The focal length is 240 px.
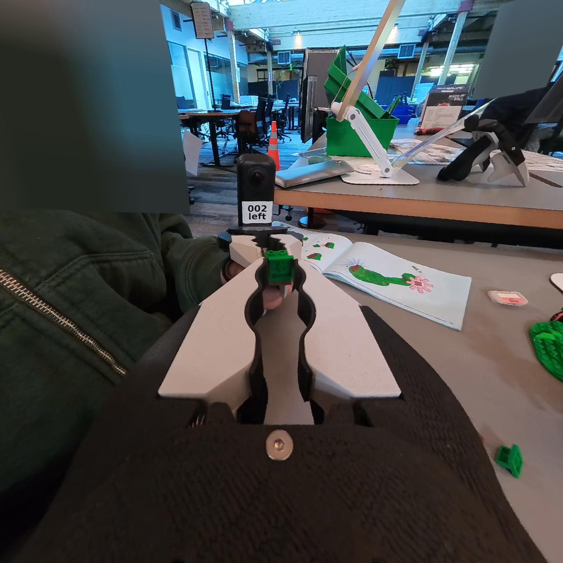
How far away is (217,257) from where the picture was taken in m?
0.32

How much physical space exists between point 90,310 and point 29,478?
0.396 feet

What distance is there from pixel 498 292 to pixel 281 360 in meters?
0.32

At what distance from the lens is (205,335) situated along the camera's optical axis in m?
0.08

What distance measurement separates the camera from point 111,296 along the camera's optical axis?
7.69 inches

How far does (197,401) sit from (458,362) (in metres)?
0.29

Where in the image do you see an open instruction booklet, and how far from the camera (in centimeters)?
[396, 283], 36.4 centimeters

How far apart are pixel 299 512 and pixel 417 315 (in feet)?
1.06

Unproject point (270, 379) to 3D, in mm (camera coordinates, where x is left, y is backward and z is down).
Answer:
(12, -245, 102)

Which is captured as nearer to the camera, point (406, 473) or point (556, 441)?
point (406, 473)

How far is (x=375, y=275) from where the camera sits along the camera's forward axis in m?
0.37

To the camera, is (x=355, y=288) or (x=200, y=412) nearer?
(x=200, y=412)

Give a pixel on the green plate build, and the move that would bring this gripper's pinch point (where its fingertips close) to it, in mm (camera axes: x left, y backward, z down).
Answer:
(548, 344), offset (-299, -111, 84)

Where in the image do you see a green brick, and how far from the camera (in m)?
(279, 269), 0.154 m

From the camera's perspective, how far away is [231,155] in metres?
4.46

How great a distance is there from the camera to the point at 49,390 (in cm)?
16.3

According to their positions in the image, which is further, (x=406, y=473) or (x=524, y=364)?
(x=524, y=364)

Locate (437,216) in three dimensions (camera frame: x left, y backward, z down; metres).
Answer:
(-0.293, -0.442, -0.121)

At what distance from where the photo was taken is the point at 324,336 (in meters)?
0.08

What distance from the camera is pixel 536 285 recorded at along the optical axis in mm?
358
